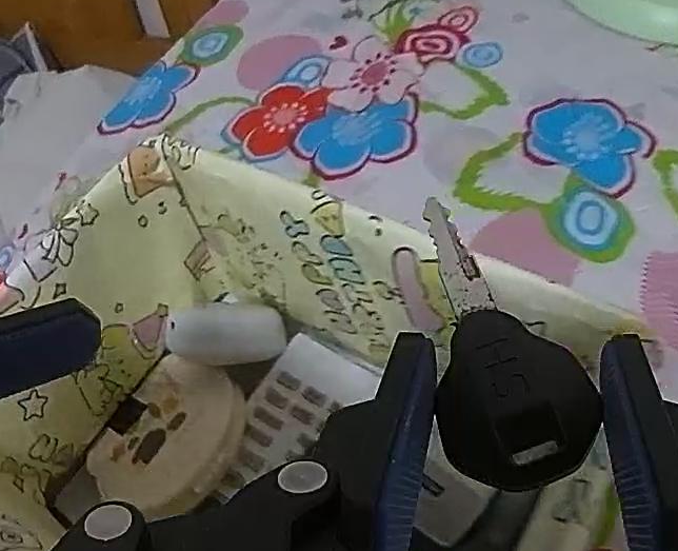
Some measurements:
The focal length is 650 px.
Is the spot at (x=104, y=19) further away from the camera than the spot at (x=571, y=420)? yes
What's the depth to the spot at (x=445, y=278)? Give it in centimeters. About 14.0 centimetres from the camera.
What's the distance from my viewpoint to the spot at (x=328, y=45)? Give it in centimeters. Around 43.6 centimetres.
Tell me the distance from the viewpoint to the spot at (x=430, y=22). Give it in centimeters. 43.6 centimetres from the camera.
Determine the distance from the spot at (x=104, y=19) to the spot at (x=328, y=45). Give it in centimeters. About 54.4 centimetres apart.
